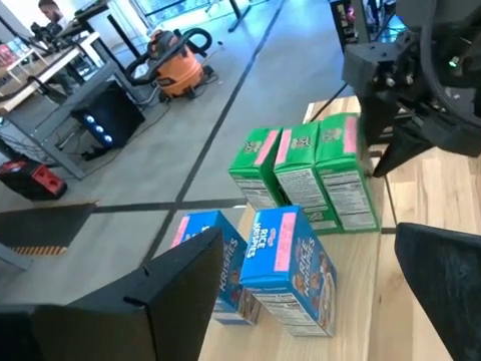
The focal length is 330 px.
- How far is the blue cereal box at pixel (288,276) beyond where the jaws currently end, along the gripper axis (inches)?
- 4 in.
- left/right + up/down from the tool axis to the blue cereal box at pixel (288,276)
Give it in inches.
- About 0 in left and 4 in down.
